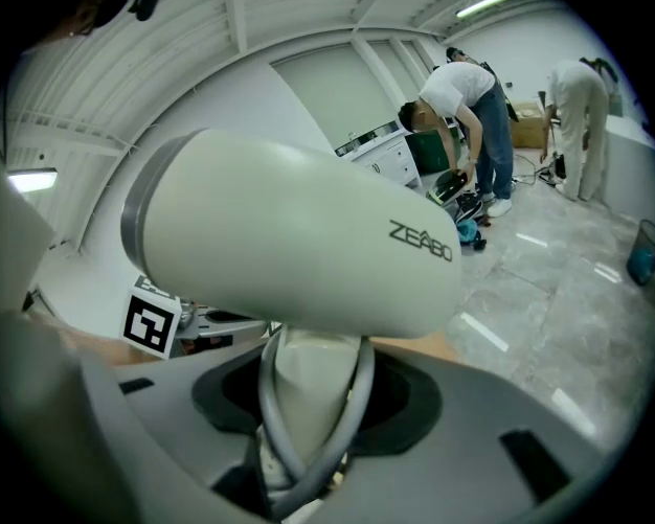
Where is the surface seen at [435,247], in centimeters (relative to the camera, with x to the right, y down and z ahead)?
(5.4, -0.7, 7.1)

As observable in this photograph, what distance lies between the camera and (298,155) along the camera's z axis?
2.40 inches

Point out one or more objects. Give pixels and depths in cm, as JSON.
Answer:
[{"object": "barrel", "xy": [306, 243], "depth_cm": 5.7}]

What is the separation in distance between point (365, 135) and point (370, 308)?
2.755 metres

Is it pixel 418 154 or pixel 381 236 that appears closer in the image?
pixel 381 236

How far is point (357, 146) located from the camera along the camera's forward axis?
1.736 m

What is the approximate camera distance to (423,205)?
0.077 meters

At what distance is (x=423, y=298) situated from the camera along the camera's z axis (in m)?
0.071

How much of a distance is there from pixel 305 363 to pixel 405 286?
61 millimetres

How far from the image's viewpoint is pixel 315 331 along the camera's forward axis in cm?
7.9

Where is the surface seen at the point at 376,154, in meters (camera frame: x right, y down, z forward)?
(0.537, -1.174, 1.501)

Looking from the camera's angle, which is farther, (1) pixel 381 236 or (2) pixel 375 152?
(2) pixel 375 152

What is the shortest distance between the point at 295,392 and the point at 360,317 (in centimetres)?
5.4

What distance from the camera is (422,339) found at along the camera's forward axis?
321mm

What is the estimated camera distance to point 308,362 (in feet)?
0.231

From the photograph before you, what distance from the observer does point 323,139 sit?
1752mm

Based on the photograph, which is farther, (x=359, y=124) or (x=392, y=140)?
(x=359, y=124)
